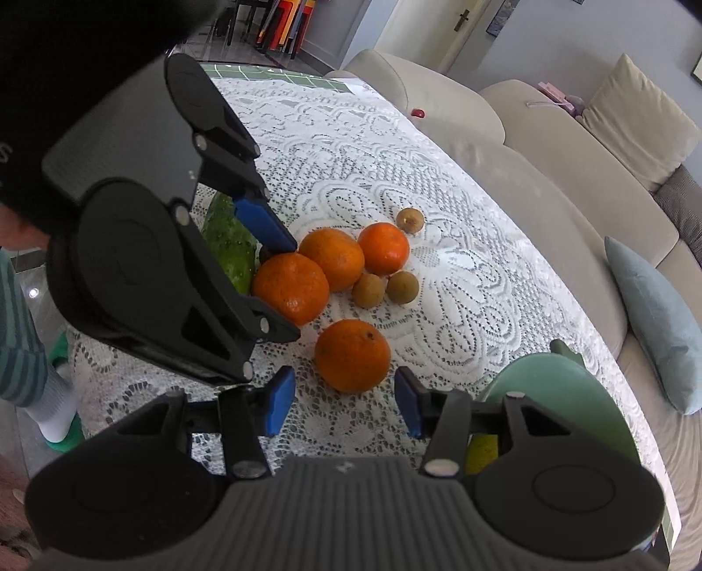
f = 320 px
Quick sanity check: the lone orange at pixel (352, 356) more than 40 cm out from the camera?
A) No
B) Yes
A)
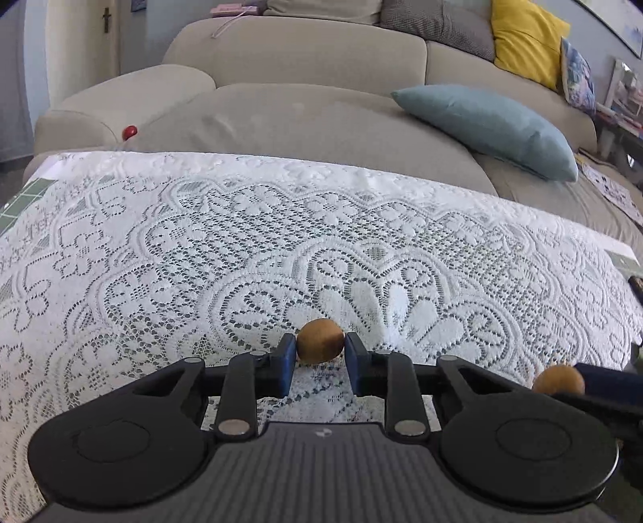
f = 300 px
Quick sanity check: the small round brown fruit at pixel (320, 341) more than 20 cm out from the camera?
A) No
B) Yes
A)
